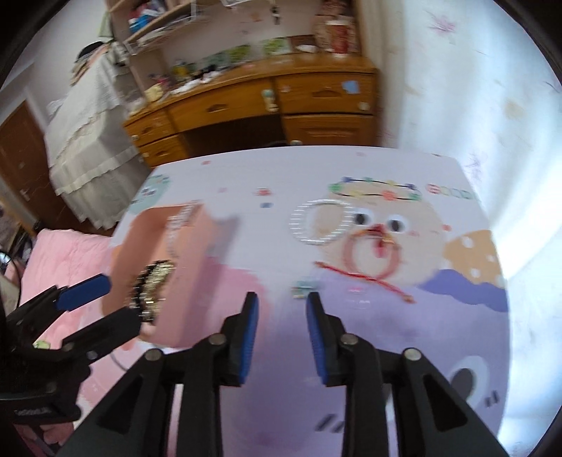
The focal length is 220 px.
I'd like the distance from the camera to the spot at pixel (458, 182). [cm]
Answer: 25.2 cm.
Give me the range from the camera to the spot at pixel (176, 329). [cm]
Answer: 20.9 cm.
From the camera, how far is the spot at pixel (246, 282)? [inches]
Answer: 9.3 in.
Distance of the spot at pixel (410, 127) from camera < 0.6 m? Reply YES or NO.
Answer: YES.
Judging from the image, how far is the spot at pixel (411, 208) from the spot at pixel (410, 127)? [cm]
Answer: 22.1 cm.
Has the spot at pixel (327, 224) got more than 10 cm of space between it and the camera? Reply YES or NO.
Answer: YES.
